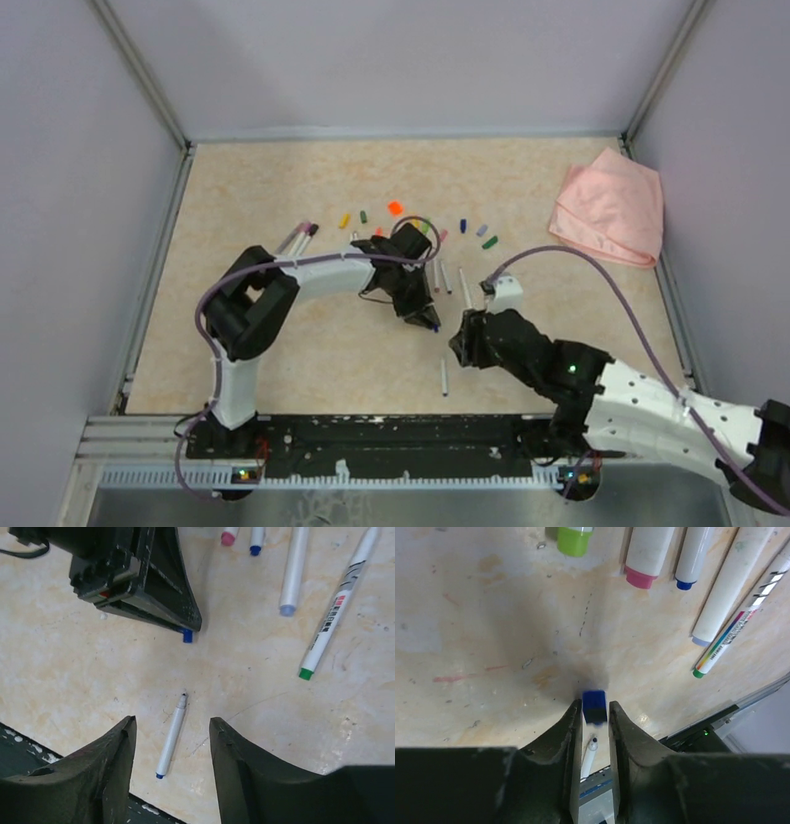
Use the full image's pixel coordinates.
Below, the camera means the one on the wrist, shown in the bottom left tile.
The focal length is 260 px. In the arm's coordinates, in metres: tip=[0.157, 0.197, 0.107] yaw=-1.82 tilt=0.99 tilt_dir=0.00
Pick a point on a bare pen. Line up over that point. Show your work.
Bare pen: pixel (170, 743)
Where the gripper would land: (212, 719)
Gap right in the picture ≈ -0.037 m
Gap up in the picture ≈ -0.023 m
Picture right, in the arm's axes = (cos(yaw), sin(yaw)) = (cos(-1.82), sin(-1.82)) = (-0.247, -0.969)
Picture up, in the arm's axes = (-sin(yaw), cos(yaw)) = (0.969, -0.247)
Move = gap right × picture right + gap up × picture up = -0.037 × (-0.247, -0.969) + (-0.023) × (0.969, -0.247) = (-0.013, 0.042) m
New position = tip + move = (0.157, 0.197) + (-0.013, 0.042) = (0.144, 0.239) m
Length of the move = √((-0.013)² + 0.042²) = 0.044 m
Lined up to begin with (within 0.02 m)? 0.044 ≥ 0.02, so no
